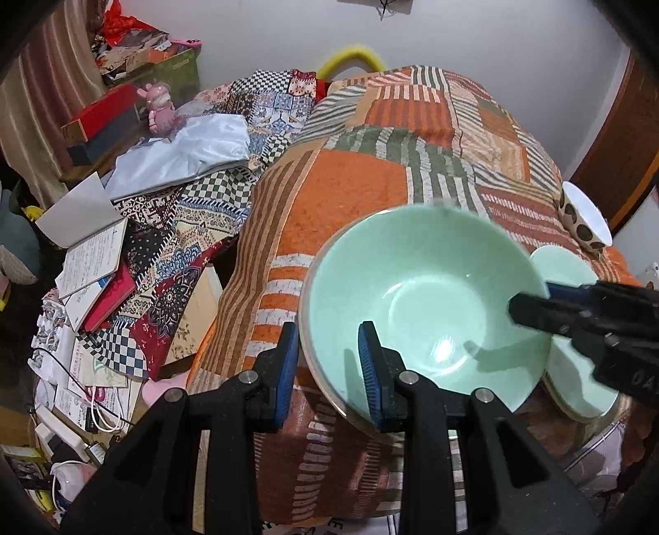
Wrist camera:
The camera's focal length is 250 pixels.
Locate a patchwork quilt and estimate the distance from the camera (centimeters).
(342, 185), 26.3 cm

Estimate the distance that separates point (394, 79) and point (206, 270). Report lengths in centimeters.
66.0 cm

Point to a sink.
not in the image

